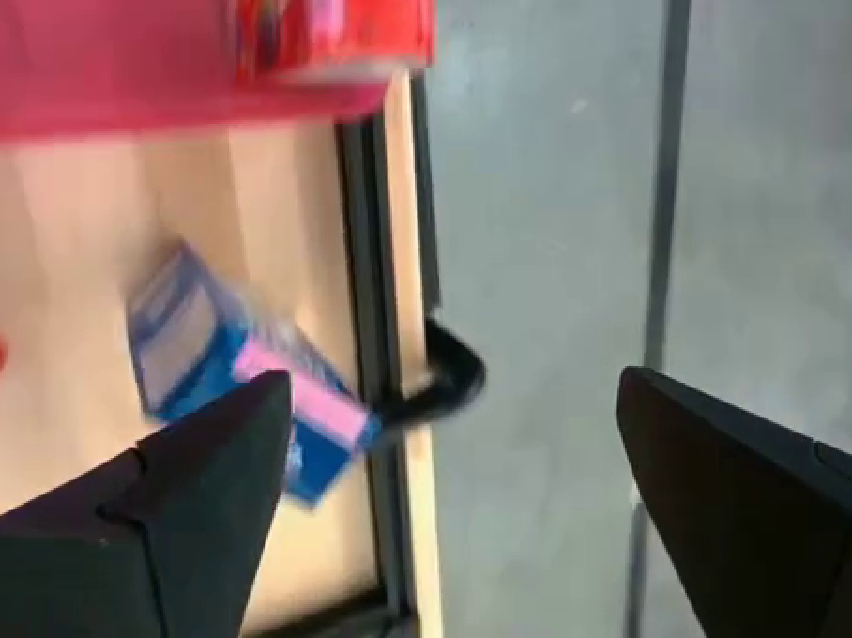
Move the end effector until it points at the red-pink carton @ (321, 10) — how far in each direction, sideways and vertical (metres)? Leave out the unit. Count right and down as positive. [-0.036, -0.071]
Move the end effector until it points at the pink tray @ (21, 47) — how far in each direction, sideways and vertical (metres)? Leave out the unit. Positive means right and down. [-0.169, -0.065]
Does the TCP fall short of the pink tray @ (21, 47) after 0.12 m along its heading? Yes
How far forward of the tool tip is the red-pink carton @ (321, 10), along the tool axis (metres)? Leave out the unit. 0.088
